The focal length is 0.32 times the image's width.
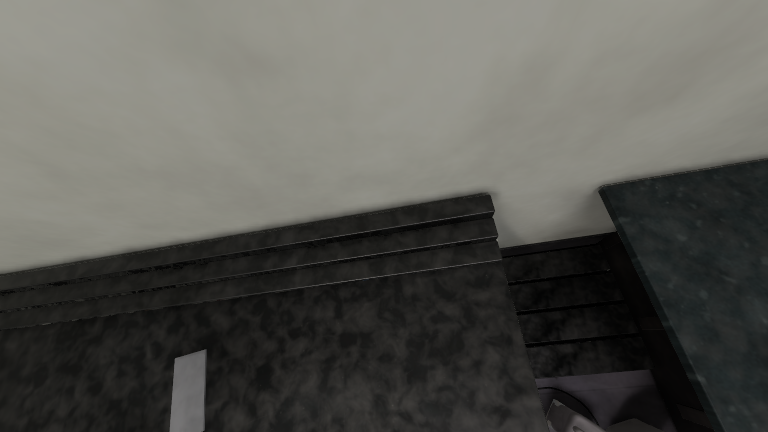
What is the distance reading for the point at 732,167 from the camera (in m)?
0.745

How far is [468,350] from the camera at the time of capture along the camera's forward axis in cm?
67.9

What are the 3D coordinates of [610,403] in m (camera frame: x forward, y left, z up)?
(1.166, -0.980, -0.811)

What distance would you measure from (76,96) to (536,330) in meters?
1.595

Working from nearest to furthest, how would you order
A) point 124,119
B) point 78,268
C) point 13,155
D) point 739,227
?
point 124,119 < point 13,155 < point 739,227 < point 78,268

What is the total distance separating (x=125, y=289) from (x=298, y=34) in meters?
1.030

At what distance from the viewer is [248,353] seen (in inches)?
30.45

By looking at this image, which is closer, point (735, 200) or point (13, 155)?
point (13, 155)

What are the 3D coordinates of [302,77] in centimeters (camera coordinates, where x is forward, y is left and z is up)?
(38.3, 11.6, 19.7)

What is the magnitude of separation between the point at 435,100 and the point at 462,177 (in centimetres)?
27.8

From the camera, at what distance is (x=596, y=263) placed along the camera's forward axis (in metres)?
1.314

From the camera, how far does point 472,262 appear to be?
74.1 cm

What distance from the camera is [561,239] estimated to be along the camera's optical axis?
1311 mm

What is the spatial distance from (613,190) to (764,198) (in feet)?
1.108

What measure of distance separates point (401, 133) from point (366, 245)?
14.93 inches

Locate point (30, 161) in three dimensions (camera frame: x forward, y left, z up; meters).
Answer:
(0.480, 0.629, 0.097)

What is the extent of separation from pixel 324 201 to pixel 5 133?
1.751ft

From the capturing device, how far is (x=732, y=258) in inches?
26.11

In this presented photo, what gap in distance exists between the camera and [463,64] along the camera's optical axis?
390mm

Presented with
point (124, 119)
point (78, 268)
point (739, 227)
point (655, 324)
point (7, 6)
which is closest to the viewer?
point (7, 6)

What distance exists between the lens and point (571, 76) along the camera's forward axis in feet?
1.407

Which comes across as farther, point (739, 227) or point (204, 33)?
point (739, 227)

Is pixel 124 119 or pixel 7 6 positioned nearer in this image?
pixel 7 6
